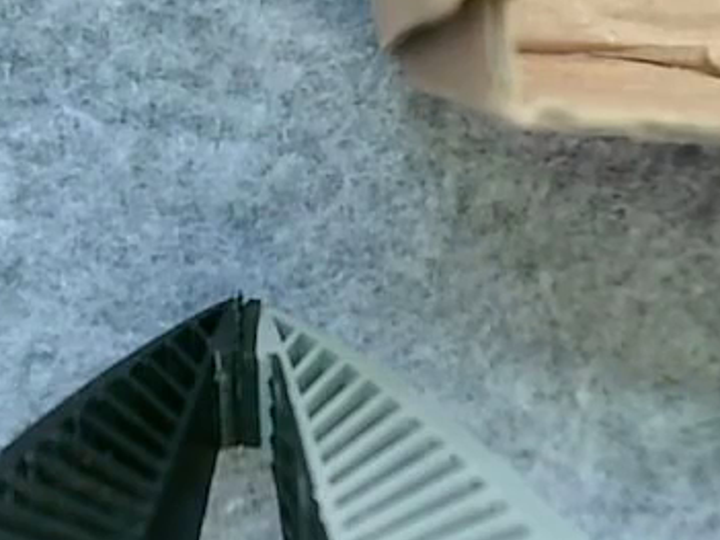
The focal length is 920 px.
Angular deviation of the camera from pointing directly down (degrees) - 11 degrees
